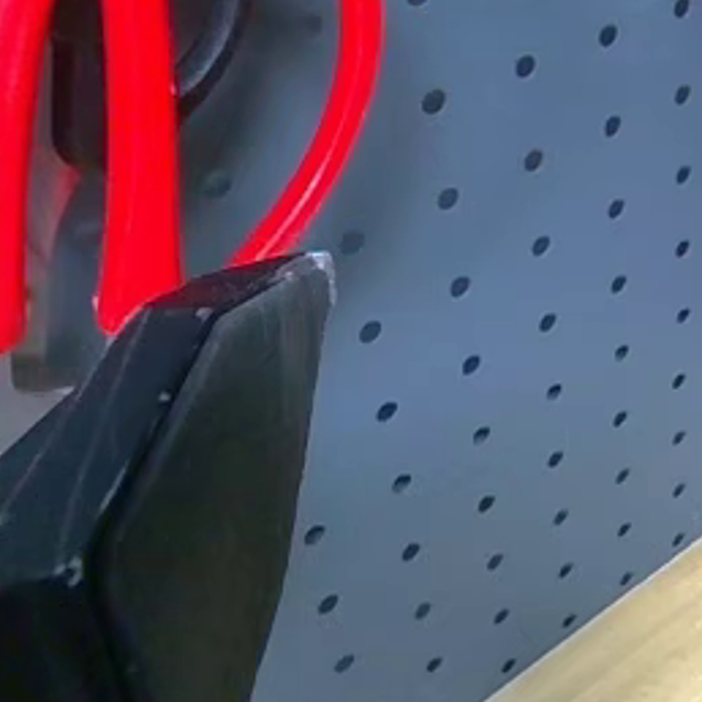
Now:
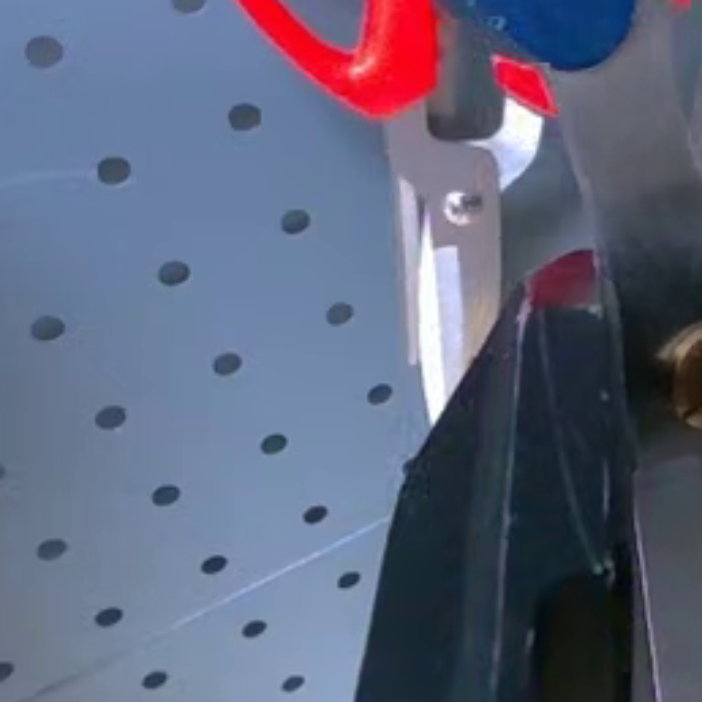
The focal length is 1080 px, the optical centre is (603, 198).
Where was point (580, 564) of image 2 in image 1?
on the gripper
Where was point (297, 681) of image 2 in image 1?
out of view
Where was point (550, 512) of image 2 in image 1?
on the gripper
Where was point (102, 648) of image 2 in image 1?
out of view
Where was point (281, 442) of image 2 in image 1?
out of view
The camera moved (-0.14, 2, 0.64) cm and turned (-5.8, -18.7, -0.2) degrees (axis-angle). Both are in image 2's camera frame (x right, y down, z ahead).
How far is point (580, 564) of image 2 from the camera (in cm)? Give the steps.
Match in image 1: it moves with the camera, so can't triangulate
Depth ~ 6.3 cm
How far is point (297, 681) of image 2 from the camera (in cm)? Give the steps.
Match in image 1: out of view, so can't triangulate
Depth ~ 30.0 cm
